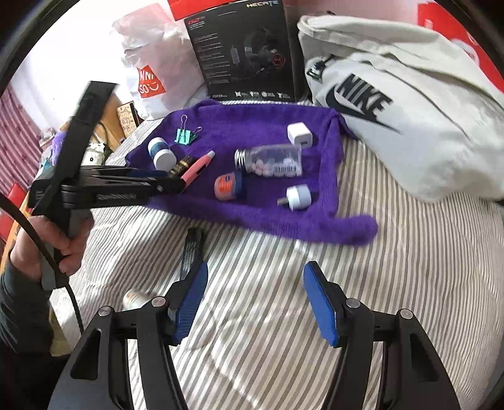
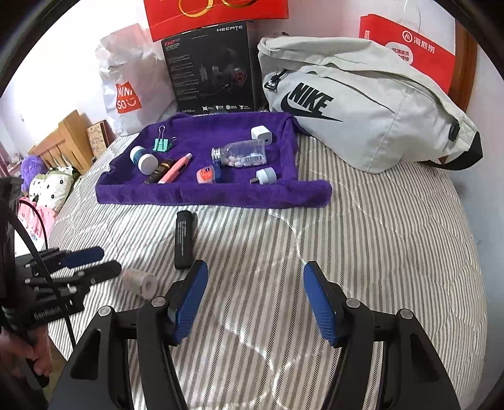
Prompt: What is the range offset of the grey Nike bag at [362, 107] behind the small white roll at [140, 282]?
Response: 4.2 cm.

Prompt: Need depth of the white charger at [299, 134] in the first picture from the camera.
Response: 23.7 cm.

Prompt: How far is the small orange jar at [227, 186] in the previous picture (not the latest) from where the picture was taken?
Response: 21.7 cm.

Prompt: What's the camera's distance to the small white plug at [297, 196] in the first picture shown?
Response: 19.0 cm.

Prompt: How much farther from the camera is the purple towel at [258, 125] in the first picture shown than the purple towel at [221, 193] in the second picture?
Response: 7.4 cm.

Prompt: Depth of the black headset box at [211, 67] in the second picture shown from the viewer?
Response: 33.2 cm.

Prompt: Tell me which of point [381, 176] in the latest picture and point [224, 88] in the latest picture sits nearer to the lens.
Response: Point [381, 176] in the latest picture.

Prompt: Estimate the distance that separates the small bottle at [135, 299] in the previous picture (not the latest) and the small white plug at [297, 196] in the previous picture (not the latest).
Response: 19.7 cm.

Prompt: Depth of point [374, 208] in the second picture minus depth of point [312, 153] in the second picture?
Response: -7.9 cm.

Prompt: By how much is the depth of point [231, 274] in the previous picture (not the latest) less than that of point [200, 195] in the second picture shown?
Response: 5.0 cm.

